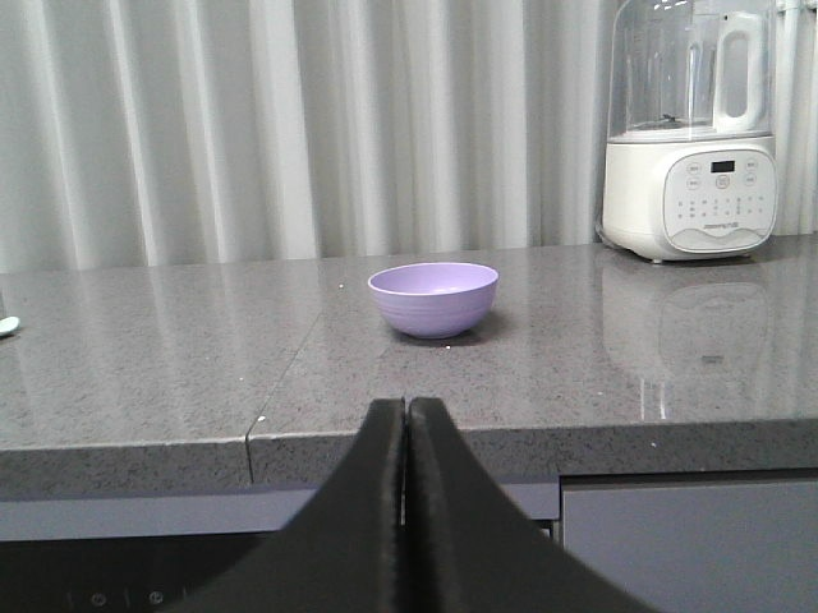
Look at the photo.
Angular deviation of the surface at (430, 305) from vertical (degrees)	15°
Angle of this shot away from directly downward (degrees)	73°
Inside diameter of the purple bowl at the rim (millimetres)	126 millimeters
